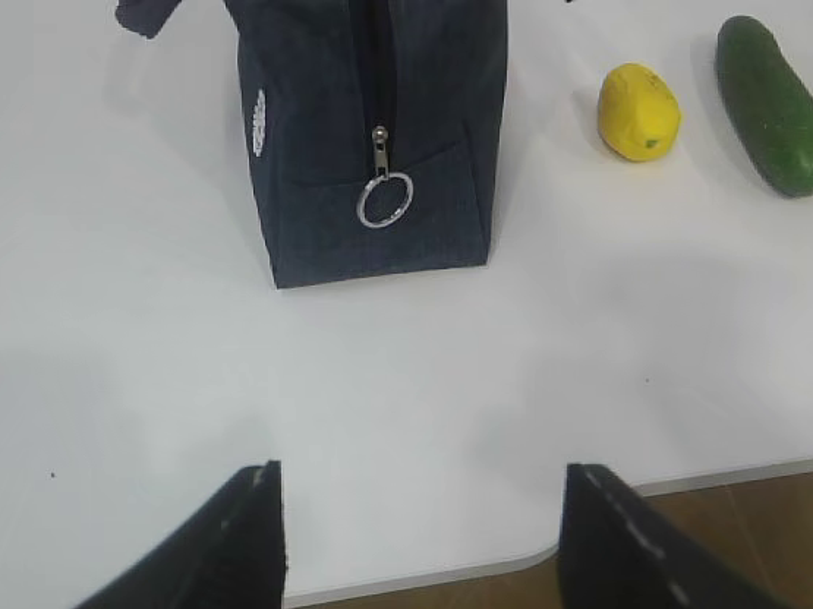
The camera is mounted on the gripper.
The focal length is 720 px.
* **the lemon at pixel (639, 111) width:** 5.3 centimeters.
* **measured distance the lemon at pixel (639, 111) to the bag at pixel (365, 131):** 20.4 centimeters.
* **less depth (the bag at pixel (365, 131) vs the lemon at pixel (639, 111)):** The bag.
